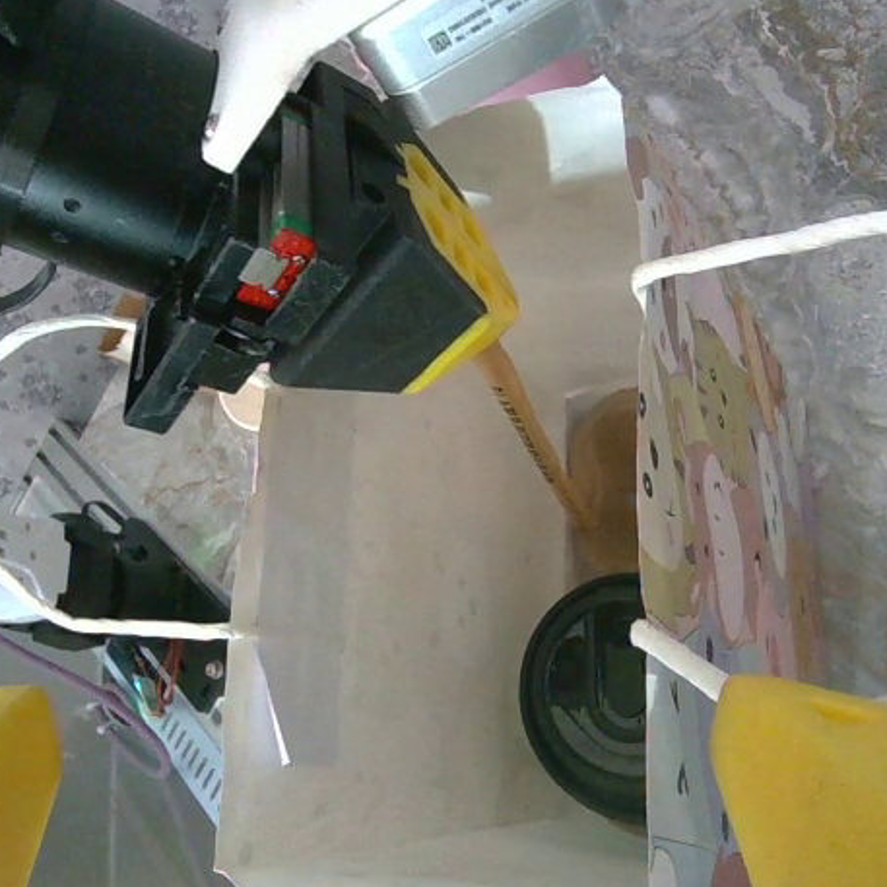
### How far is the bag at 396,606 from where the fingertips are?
The fingertips are 18.3 centimetres from the bag at 396,606.

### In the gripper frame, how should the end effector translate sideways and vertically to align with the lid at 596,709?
To line the gripper up with the lid at 596,709 in its own frame, it should move 7.9 centimetres right and 13.7 centimetres down.

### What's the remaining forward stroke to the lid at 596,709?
13.5 centimetres in the pointing direction.

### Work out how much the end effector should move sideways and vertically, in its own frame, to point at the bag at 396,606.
To center the bag at 396,606 on the tool axis, the gripper moves 0.7 centimetres right and 10.3 centimetres down.

